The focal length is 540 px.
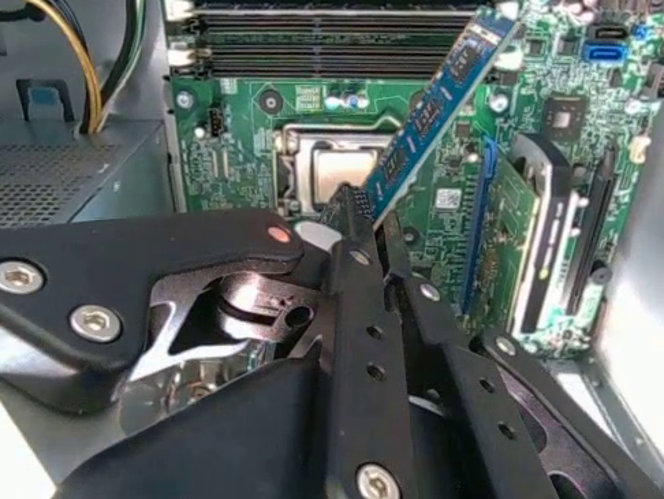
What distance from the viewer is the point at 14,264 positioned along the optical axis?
0.075m

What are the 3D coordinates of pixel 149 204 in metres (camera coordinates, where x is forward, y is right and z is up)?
(0.270, -0.091, 0.023)

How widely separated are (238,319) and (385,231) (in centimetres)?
5.5

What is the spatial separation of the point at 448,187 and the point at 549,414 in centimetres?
20.3

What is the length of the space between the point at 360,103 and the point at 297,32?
46mm

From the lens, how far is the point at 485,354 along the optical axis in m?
0.117

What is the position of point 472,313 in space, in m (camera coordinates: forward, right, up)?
(0.313, 0.081, -0.037)

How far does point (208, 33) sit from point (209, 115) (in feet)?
0.125

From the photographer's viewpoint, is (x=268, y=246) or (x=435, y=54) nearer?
(x=268, y=246)

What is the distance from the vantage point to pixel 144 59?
27.3 cm

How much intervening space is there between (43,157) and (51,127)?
0.048m

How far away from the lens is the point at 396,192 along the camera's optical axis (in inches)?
6.17

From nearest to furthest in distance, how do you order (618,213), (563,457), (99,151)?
(563,457) < (99,151) < (618,213)

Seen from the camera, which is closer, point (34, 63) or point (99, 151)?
point (99, 151)

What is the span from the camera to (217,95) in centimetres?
27.3

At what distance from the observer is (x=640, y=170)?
0.968ft

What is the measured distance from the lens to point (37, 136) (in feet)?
0.877

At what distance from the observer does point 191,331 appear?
10.8 centimetres

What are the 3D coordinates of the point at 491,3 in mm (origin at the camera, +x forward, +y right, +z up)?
(246, 72, 111)

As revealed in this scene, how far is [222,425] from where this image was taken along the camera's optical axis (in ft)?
0.237

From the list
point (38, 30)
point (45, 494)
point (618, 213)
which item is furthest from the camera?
point (618, 213)

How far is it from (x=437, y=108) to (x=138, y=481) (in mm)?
128
